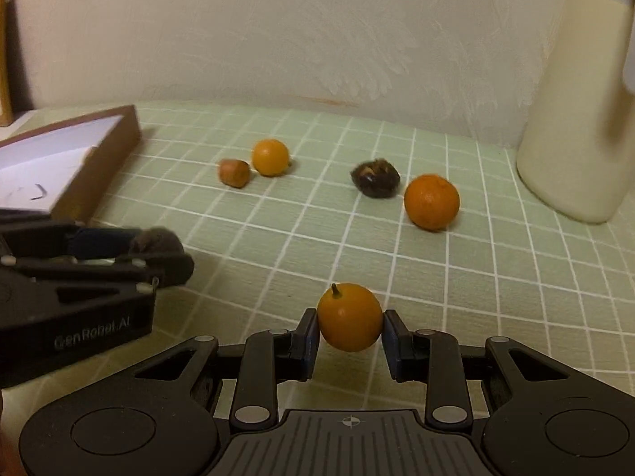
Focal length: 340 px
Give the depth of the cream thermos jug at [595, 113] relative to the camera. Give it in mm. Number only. 214
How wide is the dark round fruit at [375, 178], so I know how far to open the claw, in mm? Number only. 38
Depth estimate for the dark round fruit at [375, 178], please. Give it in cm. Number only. 26.9
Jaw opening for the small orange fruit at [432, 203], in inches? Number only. 1.6
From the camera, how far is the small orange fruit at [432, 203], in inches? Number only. 9.3
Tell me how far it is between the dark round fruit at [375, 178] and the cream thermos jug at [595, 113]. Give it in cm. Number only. 20.1
